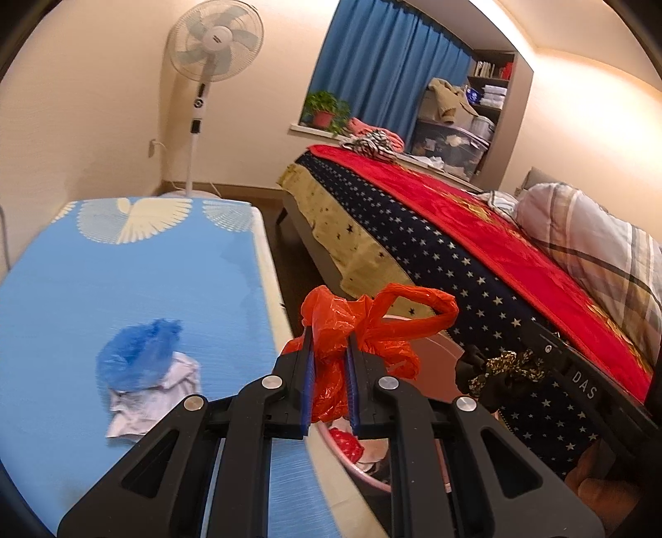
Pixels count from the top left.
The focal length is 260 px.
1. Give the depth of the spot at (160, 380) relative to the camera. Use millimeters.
153 millimeters
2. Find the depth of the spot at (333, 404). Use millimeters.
104 millimeters
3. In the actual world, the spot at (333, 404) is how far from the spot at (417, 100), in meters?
2.73 meters
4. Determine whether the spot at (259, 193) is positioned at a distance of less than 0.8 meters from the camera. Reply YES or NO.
NO
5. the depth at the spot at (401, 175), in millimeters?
698 millimeters
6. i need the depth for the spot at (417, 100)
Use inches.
79 inches
